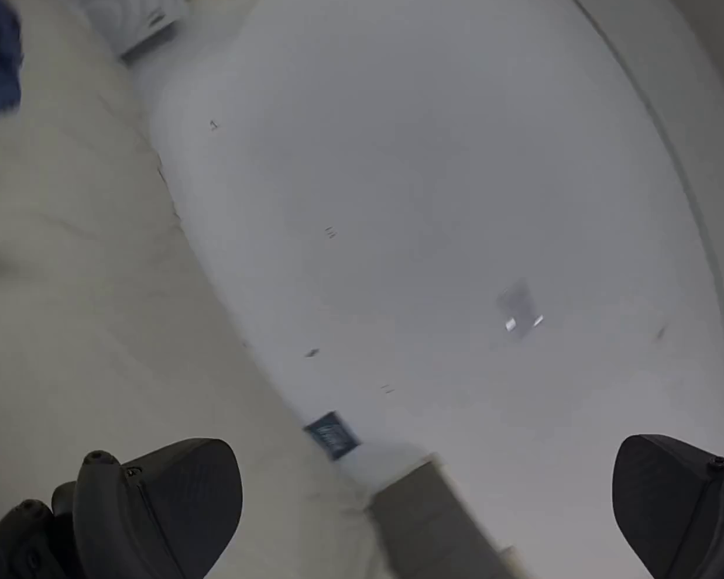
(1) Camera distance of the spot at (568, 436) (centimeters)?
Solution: I'd say 64.3 centimeters.
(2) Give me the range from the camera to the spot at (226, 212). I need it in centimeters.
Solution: Close to 70.1 centimeters.
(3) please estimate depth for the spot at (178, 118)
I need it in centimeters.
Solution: Estimated at 70.1 centimeters.
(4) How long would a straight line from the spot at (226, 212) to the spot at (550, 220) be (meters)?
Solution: Approximately 0.714 meters.
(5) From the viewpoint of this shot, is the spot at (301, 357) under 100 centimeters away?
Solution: Yes.
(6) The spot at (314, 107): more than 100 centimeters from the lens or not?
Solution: No.
